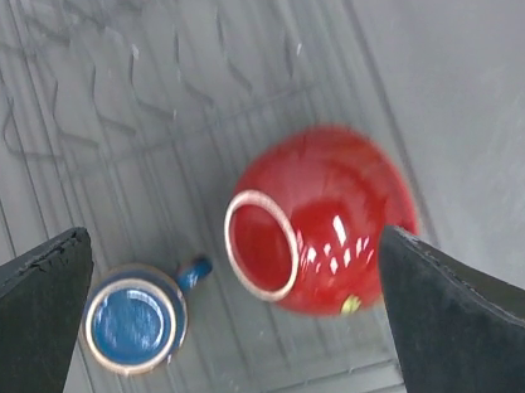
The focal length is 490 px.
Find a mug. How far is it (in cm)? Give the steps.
Position in the image: (135, 323)
Endpoints: (114, 372), (156, 268)
Size in pixels = √((156 − 114)² + (372 − 268)²) = 112 px
Real size ≈ 6.1 cm
Depth = focal length × real size / size in pixels = 490 × 6.1 / 112 = 26.7 cm
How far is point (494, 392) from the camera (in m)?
0.081
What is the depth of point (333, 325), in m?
0.348
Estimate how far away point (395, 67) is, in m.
0.344
